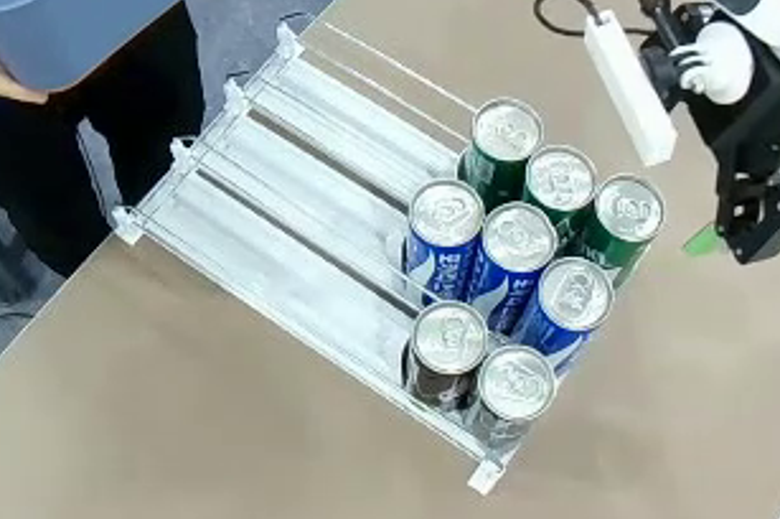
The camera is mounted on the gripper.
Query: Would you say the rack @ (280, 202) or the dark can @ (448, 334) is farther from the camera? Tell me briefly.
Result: That's the rack.
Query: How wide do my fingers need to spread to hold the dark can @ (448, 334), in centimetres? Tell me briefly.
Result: Around 4.7 cm, I'd say.
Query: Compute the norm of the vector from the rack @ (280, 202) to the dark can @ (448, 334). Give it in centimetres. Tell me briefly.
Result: Approximately 23.3 cm.
